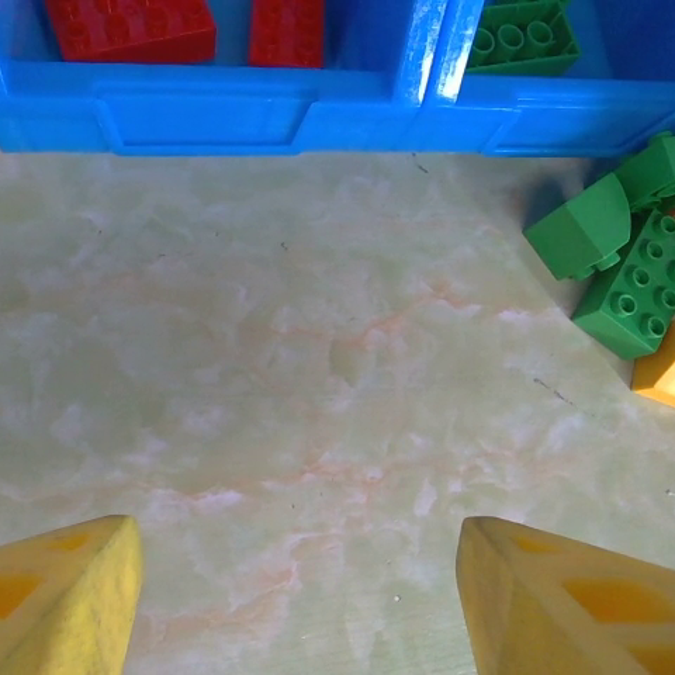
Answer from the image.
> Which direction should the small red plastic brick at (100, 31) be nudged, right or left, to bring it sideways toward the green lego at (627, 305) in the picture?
right
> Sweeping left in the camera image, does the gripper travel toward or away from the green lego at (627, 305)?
away from
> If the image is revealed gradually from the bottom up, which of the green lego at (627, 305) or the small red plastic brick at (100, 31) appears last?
the small red plastic brick
